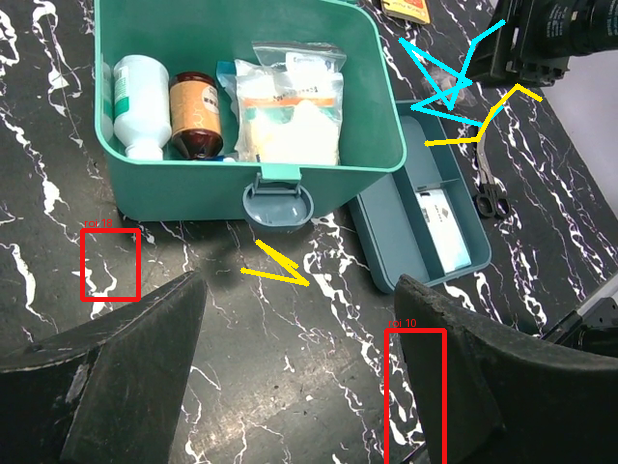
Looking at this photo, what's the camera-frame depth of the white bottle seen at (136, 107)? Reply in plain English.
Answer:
Close to 30.3 cm.
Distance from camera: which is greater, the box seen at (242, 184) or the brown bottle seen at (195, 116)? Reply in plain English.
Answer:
It's the brown bottle.
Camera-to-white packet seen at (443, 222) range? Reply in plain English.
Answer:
Close to 44.6 cm.
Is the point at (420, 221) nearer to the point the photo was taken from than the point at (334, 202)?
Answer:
No
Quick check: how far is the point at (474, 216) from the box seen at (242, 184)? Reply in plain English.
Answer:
That's roughly 29.7 cm.
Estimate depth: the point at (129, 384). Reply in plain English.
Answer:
8.6 cm, roughly.
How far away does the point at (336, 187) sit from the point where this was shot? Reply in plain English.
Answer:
I'd estimate 30.3 cm.
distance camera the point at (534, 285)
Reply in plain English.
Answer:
Somewhere near 48.5 cm.
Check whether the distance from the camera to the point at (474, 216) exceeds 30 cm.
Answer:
Yes
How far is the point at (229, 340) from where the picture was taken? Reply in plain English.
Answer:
Its depth is about 32.4 cm.
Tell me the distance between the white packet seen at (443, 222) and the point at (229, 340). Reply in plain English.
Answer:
~28.0 cm
